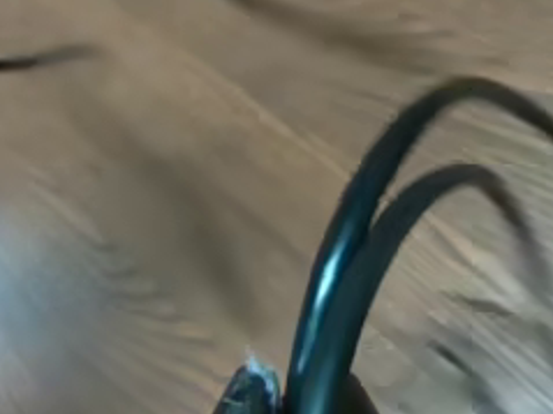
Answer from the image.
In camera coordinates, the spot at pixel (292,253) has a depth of 21.7 in.
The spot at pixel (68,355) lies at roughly 24.4 in from the camera.
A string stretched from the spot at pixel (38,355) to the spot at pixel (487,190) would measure 15.1 in.
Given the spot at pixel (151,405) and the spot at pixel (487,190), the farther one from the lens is the spot at pixel (151,405).
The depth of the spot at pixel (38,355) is 25.0 in.
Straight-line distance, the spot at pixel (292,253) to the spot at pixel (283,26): 7.7 in.
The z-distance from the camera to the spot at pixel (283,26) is 24.3 in.
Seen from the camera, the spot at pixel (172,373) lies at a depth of 22.4 in.
